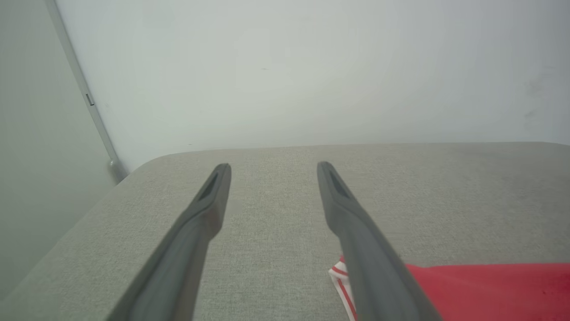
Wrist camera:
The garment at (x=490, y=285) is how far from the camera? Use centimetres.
20.9
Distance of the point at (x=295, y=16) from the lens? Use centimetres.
56.4
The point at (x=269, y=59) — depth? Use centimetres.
61.4
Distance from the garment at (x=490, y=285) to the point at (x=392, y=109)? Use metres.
0.552
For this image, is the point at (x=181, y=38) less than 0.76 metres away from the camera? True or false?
True.
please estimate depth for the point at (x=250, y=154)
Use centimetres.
48.8
